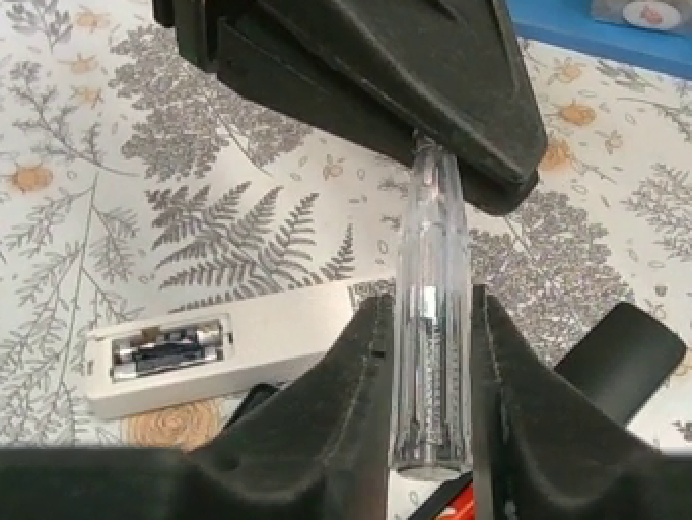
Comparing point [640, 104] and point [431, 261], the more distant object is point [640, 104].
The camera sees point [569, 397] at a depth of 9.5 cm.
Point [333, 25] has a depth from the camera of 15.0 cm.
